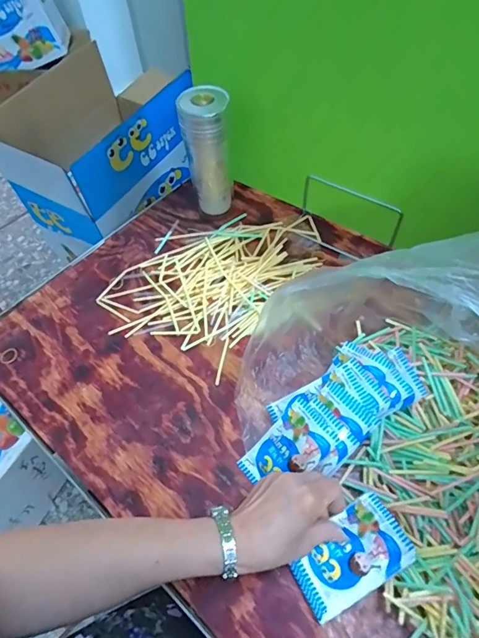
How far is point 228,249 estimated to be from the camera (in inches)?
25.64

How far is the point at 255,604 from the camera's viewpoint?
1.349ft

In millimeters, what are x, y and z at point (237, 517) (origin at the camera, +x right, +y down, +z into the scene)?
(-2, 177, 385)

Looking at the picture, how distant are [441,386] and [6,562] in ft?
1.424

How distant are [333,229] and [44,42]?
1343 mm

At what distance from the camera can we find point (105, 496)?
0.479m

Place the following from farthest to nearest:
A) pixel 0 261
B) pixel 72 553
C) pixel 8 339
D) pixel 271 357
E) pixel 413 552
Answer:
pixel 0 261, pixel 8 339, pixel 271 357, pixel 413 552, pixel 72 553

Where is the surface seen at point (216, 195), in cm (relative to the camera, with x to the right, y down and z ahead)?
(-3.5, -18.8, 65.5)

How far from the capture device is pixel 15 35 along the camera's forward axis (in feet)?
4.650

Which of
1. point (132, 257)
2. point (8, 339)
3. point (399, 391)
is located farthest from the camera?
point (132, 257)

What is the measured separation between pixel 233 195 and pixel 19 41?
1.256m

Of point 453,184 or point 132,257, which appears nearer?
point 132,257

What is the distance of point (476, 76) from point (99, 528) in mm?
1025

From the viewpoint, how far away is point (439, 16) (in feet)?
2.564

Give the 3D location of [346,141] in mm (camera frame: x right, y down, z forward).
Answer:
(220, -367, 890)

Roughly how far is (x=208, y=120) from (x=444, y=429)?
17.86 inches

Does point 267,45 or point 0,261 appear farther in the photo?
point 0,261

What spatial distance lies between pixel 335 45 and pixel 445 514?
2.427 ft

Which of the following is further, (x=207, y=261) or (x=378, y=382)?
(x=207, y=261)

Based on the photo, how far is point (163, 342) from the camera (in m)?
0.581

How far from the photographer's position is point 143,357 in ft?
1.869

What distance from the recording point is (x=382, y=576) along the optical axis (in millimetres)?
401

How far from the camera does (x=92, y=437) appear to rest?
1.694 feet
